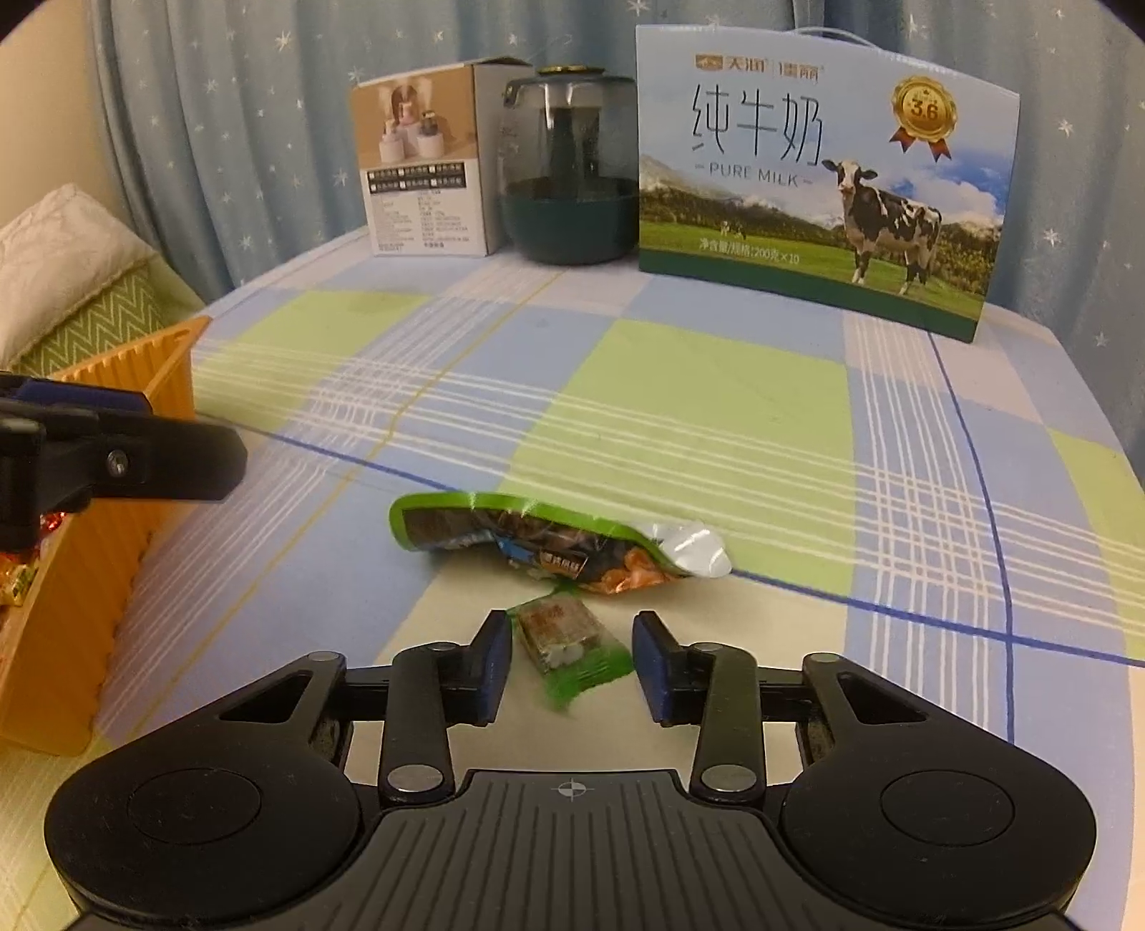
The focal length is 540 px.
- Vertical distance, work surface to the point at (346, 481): 0.0 cm
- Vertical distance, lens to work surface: 15.4 cm
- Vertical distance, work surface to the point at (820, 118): 13.8 cm
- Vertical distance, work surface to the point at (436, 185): 6.9 cm
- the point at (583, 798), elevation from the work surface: 9.2 cm
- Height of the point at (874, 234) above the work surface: 6.1 cm
